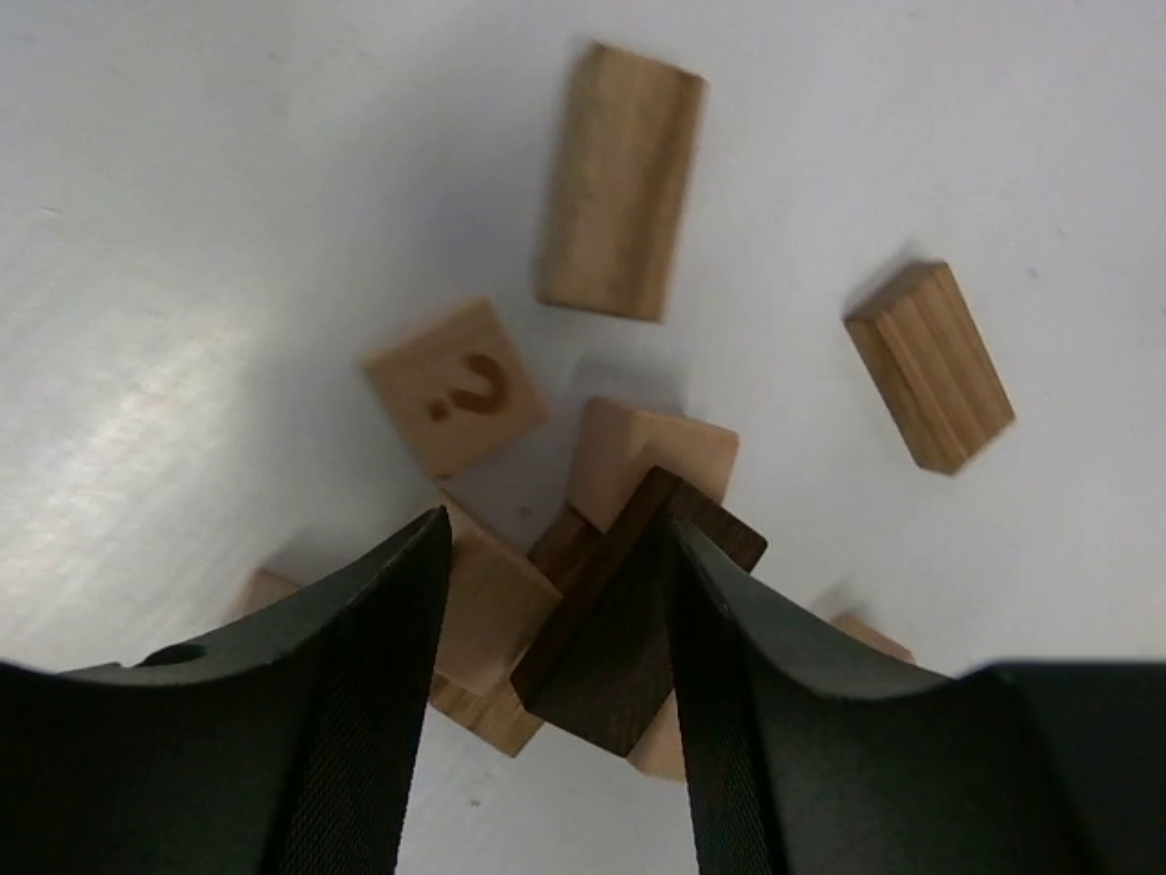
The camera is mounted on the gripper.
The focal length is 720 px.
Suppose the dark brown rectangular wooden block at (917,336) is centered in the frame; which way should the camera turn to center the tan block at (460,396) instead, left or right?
Left.

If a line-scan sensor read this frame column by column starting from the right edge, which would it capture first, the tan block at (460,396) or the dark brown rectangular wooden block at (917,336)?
The dark brown rectangular wooden block.

